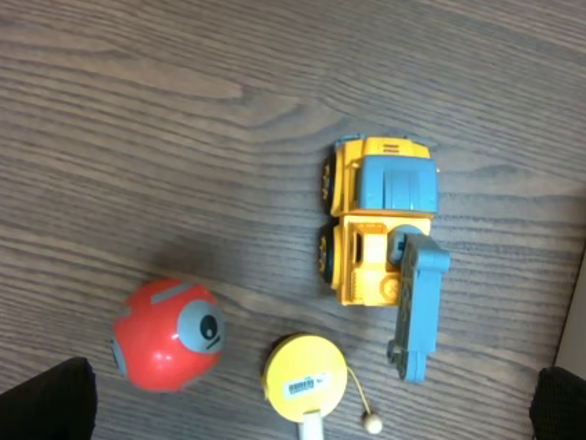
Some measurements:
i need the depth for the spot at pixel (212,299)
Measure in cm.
It's roughly 24.2 cm from the lens.

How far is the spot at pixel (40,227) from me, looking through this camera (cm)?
Depth: 27.7 cm.

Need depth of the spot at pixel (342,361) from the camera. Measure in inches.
Roughly 10.5 in.

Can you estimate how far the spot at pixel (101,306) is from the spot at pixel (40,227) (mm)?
60 mm

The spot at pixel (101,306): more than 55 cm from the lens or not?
No

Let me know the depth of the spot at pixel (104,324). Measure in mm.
Maybe 274 mm.

